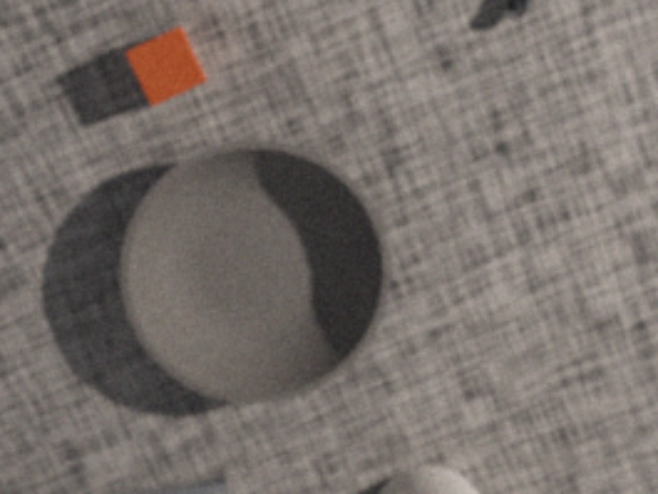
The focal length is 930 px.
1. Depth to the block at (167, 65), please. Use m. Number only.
0.328
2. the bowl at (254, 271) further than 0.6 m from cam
no
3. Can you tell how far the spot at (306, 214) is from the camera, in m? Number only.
0.361
